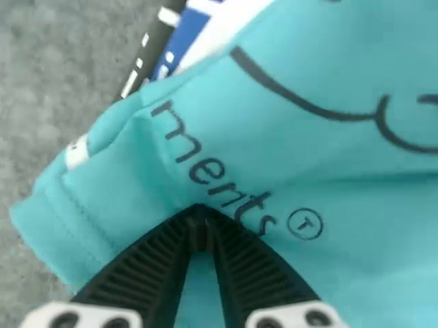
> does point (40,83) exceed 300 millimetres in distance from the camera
No.
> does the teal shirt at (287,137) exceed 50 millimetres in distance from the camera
Yes.
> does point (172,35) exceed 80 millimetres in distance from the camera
Yes.
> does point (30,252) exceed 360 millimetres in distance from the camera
No.
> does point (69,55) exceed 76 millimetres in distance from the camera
Yes.
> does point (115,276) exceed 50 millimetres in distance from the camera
Yes.
